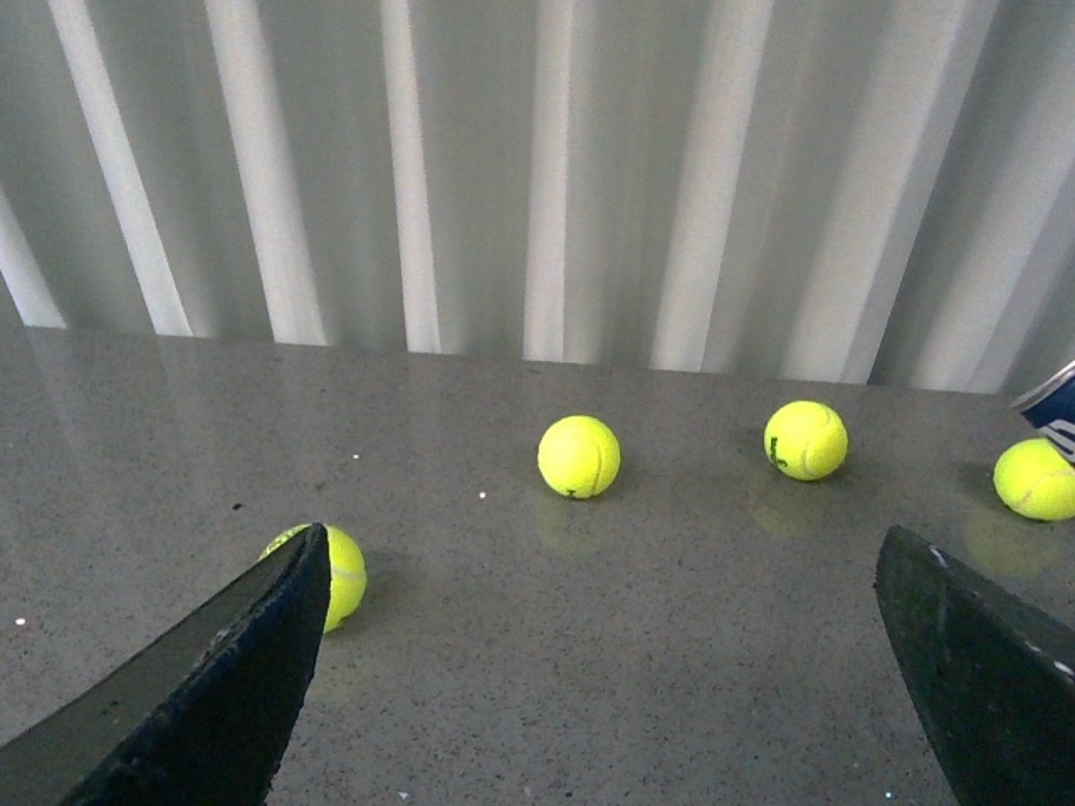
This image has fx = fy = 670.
For the lettered tennis ball at pixel [803, 432], the width is 6.7 cm.
